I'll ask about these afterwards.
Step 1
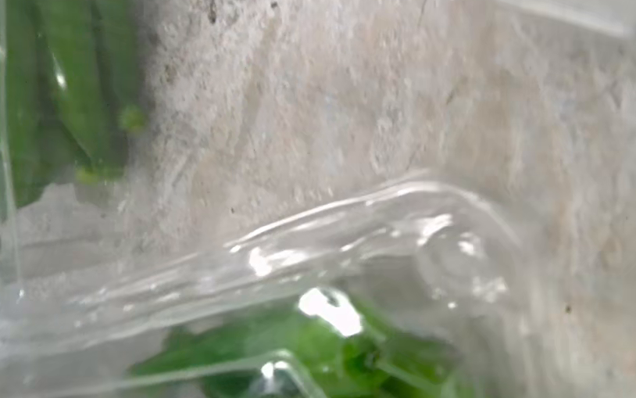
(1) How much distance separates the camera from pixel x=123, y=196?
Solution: 22.6 centimeters
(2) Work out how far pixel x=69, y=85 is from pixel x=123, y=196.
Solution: 4.9 centimeters
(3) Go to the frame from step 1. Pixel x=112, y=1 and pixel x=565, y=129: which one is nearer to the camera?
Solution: Pixel x=565, y=129
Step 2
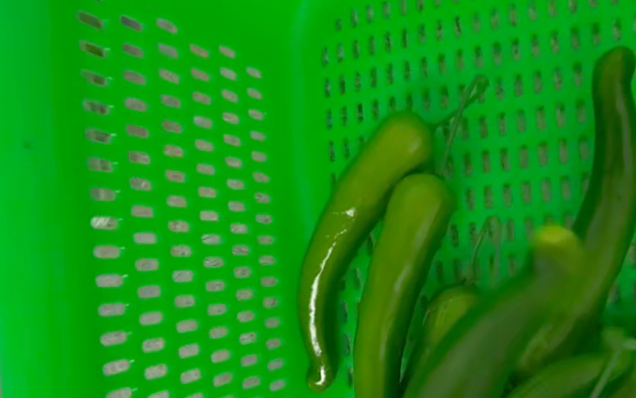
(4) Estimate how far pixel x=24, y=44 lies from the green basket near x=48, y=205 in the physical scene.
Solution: 3.7 centimeters
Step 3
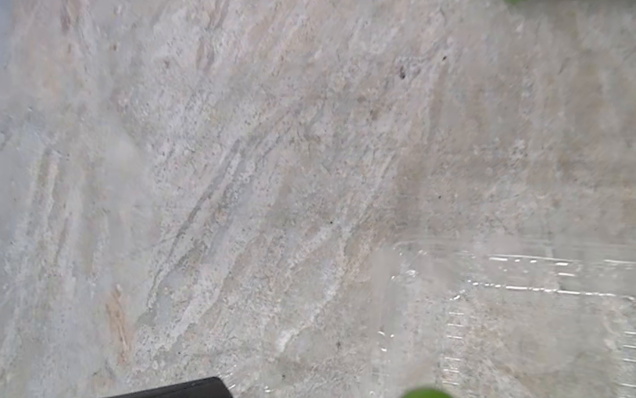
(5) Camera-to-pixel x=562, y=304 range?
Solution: 24.0 centimeters
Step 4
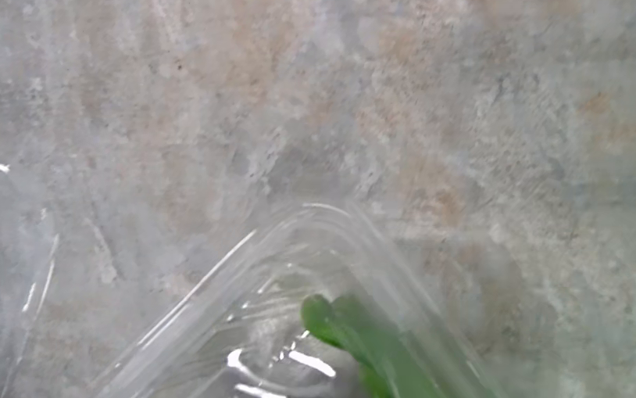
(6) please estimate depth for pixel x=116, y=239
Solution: 22.0 centimeters
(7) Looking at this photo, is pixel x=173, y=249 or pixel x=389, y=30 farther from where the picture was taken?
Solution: Pixel x=173, y=249
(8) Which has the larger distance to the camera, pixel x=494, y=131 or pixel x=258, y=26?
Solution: Pixel x=258, y=26
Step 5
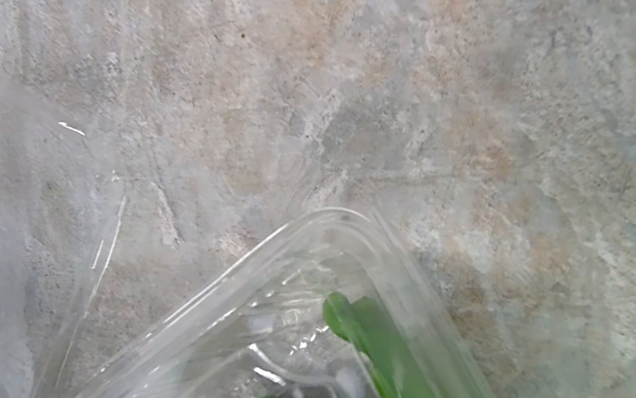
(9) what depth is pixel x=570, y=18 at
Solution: 15.5 centimeters
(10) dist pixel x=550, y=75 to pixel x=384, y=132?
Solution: 5.7 centimeters
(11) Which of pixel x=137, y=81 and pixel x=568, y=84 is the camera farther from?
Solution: Pixel x=137, y=81
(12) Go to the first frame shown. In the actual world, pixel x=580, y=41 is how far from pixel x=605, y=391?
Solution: 8.0 centimeters
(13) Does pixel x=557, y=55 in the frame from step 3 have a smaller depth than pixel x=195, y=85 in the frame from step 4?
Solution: No
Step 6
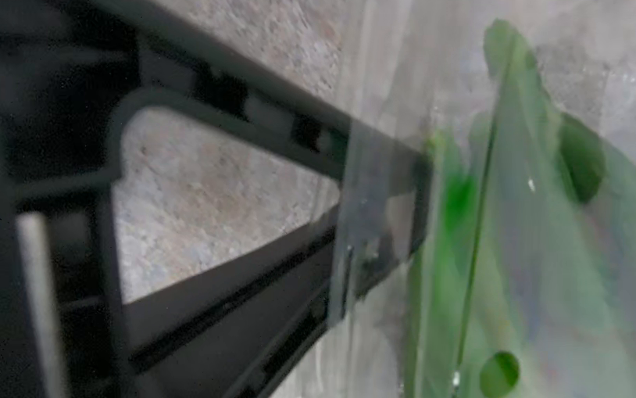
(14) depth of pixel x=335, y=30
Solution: 15.3 centimeters
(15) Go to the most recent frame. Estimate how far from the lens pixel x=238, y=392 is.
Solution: 7.7 centimeters
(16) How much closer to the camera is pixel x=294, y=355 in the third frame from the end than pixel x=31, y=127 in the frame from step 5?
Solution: 8.3 centimeters
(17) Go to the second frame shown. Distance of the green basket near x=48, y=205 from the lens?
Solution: 14.6 centimeters
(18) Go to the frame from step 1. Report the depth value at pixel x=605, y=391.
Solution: 11.6 centimeters
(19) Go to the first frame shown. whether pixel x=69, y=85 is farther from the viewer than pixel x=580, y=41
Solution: Yes
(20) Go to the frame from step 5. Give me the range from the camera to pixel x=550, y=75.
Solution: 15.7 centimeters
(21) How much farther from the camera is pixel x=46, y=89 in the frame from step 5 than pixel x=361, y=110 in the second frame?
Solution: 6.0 centimeters
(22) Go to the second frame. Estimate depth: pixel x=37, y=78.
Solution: 15.0 centimeters
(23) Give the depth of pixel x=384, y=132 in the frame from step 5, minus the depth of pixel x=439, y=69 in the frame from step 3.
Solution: -11.9 centimeters
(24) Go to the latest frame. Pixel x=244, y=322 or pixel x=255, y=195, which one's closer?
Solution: Pixel x=244, y=322
